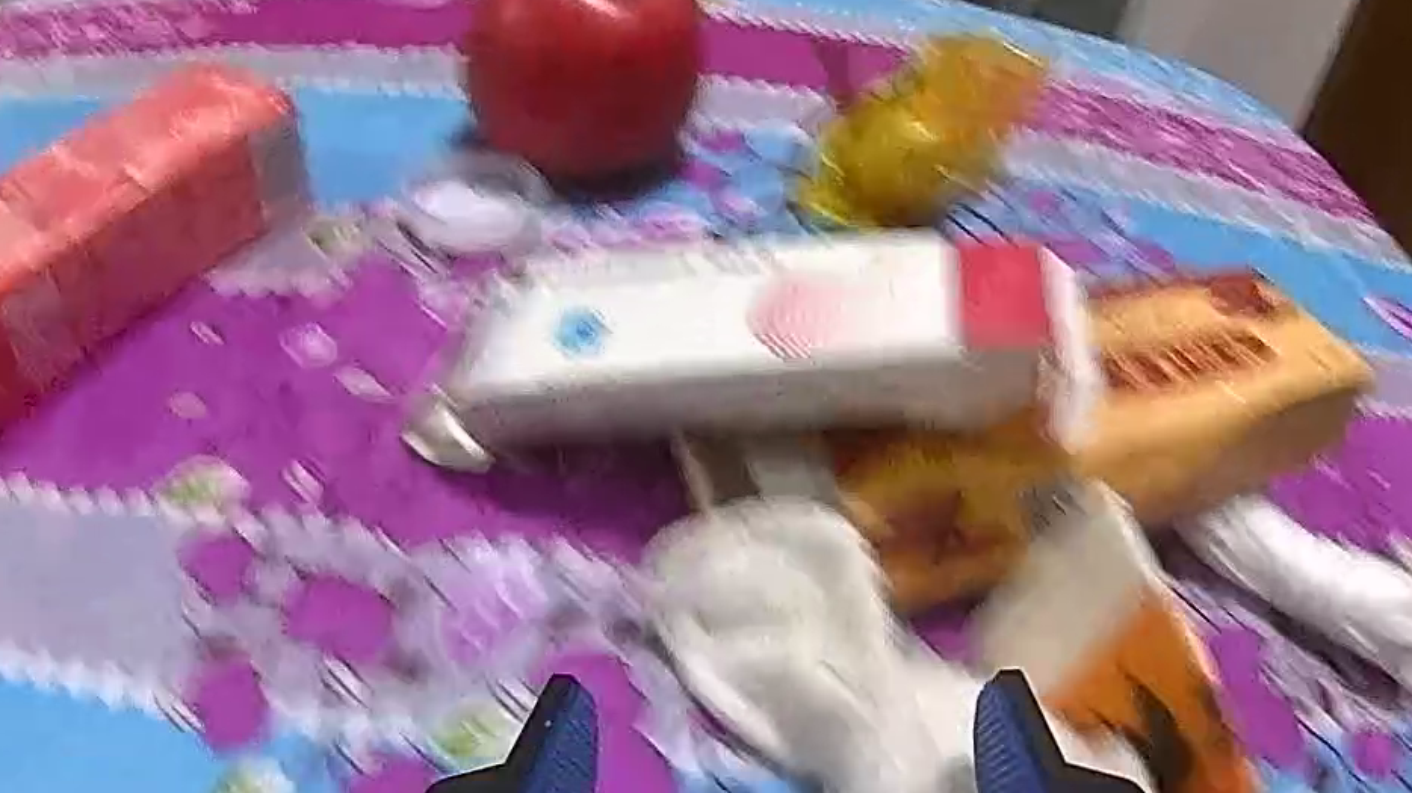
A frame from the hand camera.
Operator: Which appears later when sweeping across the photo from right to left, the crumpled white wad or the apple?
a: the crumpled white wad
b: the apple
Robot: b
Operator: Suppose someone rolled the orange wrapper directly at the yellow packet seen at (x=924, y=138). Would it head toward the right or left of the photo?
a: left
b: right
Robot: a
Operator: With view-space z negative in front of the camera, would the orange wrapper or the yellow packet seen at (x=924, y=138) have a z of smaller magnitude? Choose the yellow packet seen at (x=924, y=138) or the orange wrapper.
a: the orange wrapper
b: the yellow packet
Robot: a
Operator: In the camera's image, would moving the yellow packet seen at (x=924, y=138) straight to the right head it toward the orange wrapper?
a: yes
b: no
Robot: a
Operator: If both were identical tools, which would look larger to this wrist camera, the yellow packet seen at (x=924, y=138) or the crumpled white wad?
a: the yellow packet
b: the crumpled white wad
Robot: b
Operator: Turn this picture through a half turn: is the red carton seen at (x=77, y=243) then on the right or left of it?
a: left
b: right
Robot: b
